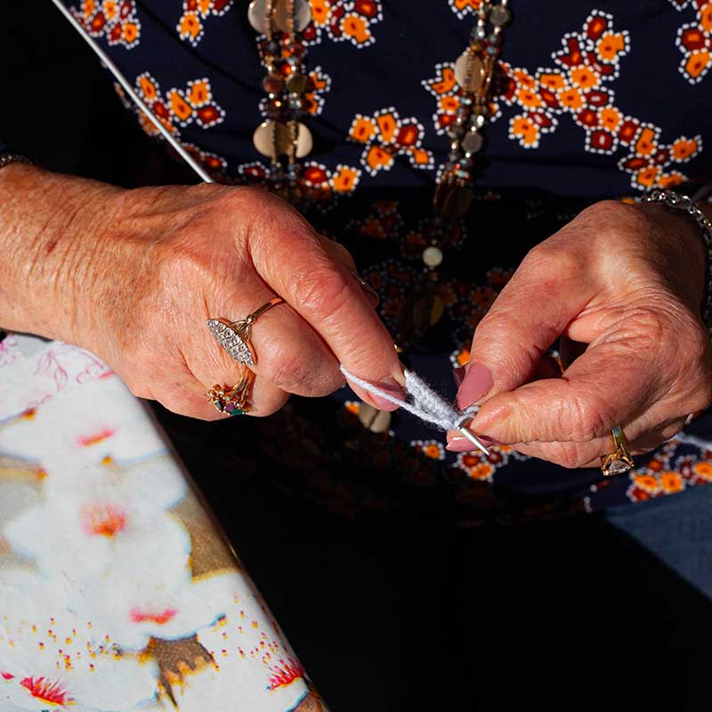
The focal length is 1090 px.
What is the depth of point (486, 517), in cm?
55.1
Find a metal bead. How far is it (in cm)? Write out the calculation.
Position in the image: (281, 140)
Edges: (252, 137), (313, 142)
Size in the image = √((313 − 252)² + (142 − 137)²) = 61 px
Real size ≈ 2.6 cm
Depth = focal length × real size ÷ size in the image = 1090 × 2.6 ÷ 61 = 46.5 cm
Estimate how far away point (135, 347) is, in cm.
40.3
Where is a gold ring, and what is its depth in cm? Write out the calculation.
Position in the image: (239, 334)
Edges: (224, 349), (276, 296)
Size in the image = √((276 − 224)² + (349 − 296)²) = 74 px
Real size ≈ 2.5 cm
Depth = focal length × real size ÷ size in the image = 1090 × 2.5 ÷ 74 = 36.8 cm
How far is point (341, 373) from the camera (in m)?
0.39
